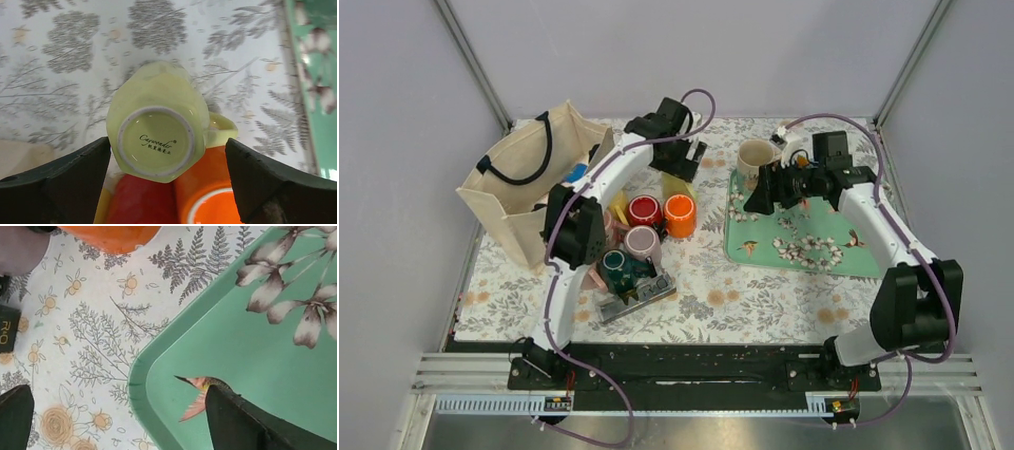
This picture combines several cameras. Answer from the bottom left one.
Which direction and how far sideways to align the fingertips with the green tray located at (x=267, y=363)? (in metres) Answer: right: 0.116 m
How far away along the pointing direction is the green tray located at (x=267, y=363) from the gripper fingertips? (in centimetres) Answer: about 9.2 cm
